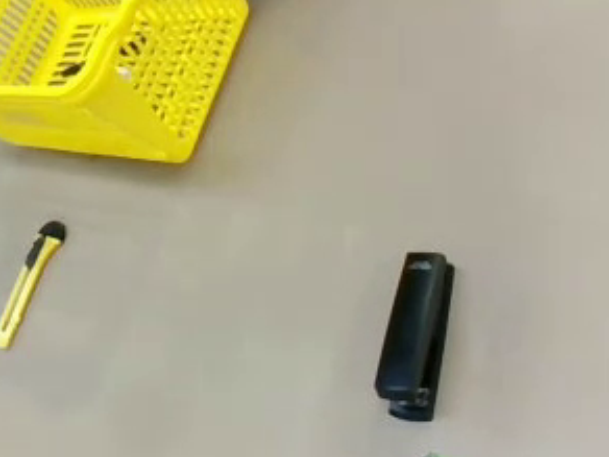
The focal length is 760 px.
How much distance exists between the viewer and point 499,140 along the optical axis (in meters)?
0.600

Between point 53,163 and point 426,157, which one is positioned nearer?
point 426,157

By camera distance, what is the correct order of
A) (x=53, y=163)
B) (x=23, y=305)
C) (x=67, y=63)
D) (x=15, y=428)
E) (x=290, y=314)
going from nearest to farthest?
(x=290, y=314)
(x=15, y=428)
(x=23, y=305)
(x=53, y=163)
(x=67, y=63)

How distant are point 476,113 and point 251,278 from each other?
0.236 metres

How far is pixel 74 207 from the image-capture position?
77.1 centimetres

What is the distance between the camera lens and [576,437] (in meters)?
0.485

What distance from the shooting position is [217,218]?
26.96 inches

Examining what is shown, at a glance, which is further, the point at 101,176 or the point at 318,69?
the point at 101,176

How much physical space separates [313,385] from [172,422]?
13.1cm

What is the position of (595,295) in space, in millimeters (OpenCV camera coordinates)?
(212, 47, 520)

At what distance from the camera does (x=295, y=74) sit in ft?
2.345

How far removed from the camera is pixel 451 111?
0.627m

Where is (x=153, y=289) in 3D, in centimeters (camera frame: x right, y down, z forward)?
(-13.8, 5.6, 68.3)

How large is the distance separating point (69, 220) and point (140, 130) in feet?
0.568

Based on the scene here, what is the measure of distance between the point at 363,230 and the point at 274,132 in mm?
142

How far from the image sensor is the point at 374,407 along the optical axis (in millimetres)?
554

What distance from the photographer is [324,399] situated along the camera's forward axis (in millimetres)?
573

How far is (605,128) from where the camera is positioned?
56.4 cm

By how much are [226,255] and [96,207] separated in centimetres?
17.7

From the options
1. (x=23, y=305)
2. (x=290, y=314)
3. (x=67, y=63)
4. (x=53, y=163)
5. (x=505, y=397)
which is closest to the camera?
(x=505, y=397)

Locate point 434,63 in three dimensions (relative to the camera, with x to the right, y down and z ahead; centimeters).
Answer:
(11.7, -14.5, 65.3)

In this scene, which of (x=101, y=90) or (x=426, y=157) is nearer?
(x=101, y=90)

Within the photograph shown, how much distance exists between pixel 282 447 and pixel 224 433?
0.055 m
